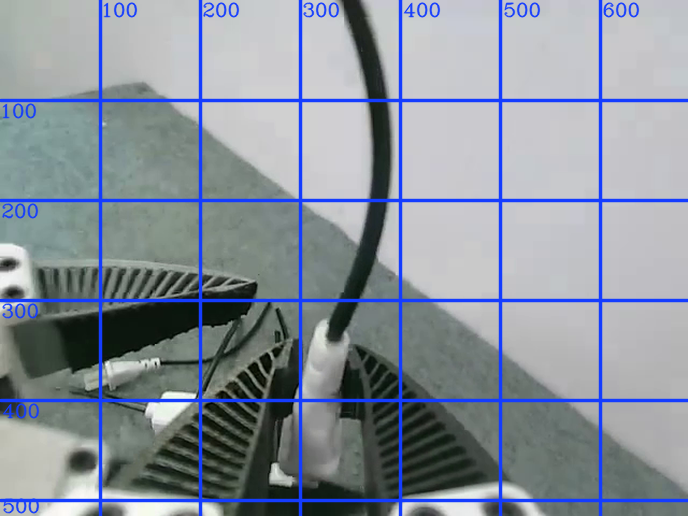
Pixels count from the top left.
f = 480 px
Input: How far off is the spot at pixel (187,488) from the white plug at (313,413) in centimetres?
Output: 4.5
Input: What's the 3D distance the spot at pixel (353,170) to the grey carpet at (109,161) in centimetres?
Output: 26.9
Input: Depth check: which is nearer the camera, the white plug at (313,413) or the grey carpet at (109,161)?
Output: white plug
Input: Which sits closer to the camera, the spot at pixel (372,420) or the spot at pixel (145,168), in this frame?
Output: spot at pixel (372,420)
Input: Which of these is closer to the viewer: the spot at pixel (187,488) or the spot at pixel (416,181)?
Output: spot at pixel (187,488)
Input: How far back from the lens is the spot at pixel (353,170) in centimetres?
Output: 52.1
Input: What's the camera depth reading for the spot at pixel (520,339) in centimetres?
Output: 47.2
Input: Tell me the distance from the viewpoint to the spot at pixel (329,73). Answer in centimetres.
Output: 48.3
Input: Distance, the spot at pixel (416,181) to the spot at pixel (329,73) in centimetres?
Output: 13.9
